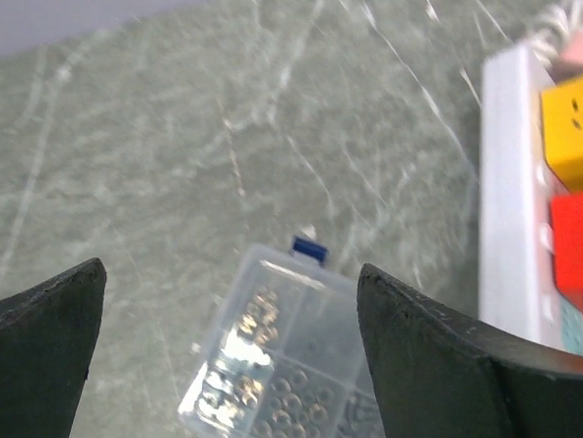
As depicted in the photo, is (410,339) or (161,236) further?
(161,236)

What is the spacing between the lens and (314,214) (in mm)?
363

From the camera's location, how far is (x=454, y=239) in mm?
358

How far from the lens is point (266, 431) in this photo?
31.0 centimetres

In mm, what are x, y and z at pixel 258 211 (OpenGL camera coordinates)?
(-29, 6, -364)

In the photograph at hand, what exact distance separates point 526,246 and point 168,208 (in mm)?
265

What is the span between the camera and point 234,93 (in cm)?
40.0

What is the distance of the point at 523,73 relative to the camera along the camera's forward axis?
0.30m

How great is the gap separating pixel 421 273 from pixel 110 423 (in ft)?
0.88

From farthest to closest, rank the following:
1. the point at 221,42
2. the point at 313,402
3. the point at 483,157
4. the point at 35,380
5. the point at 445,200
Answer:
the point at 221,42 > the point at 445,200 > the point at 313,402 > the point at 483,157 > the point at 35,380

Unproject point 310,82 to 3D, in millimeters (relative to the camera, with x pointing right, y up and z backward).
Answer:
(17, 128, -403)

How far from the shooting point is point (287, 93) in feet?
1.31

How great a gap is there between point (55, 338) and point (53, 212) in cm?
30.3

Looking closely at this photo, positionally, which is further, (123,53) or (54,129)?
(123,53)

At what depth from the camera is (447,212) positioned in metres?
0.36

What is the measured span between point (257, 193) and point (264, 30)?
175 mm

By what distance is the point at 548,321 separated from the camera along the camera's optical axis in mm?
237

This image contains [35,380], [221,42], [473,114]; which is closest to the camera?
[35,380]

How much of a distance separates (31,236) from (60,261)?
0.129 ft

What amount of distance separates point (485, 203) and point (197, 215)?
0.22m

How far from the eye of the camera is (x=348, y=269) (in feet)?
1.15

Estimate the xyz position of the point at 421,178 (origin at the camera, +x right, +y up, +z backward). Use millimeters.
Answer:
(109, 35, -374)
